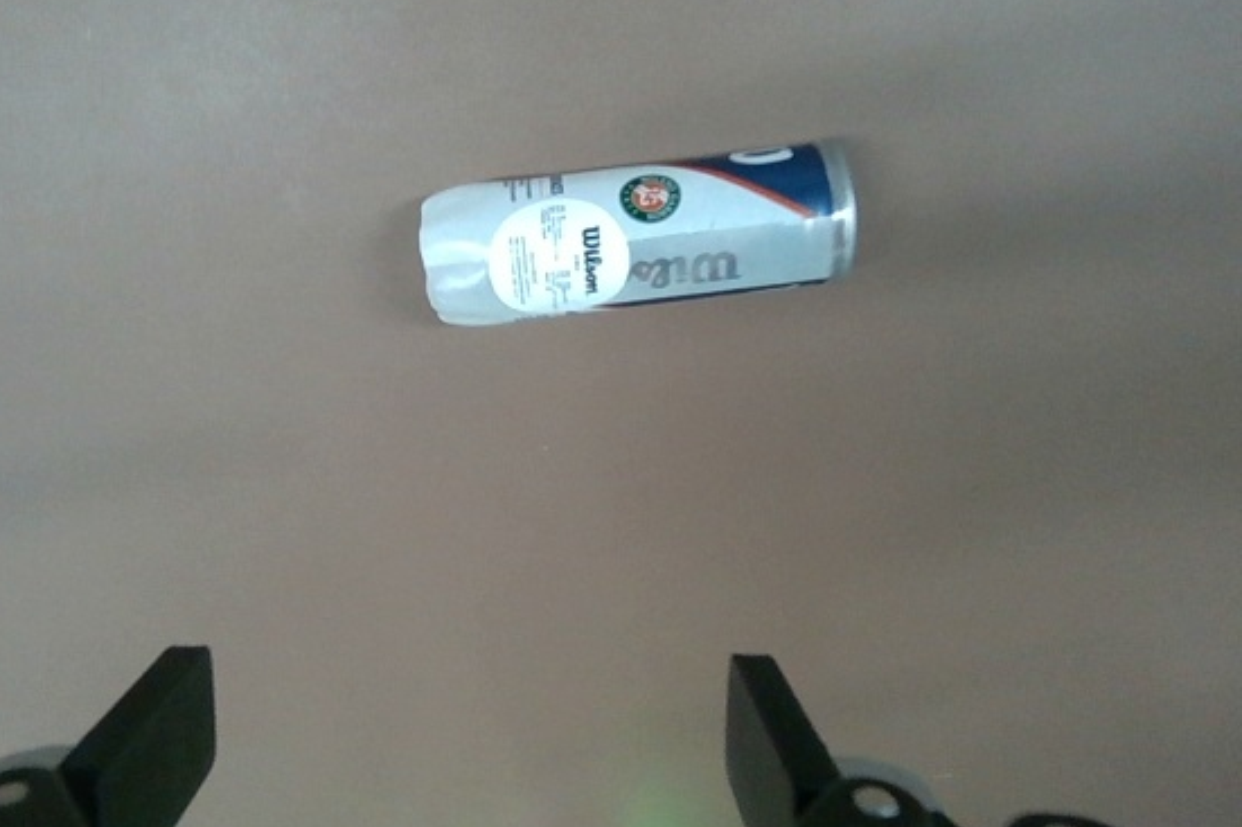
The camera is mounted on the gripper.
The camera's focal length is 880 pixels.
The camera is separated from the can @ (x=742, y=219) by 43 cm.
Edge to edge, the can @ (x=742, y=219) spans 7 cm.
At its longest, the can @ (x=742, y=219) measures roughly 22 cm.
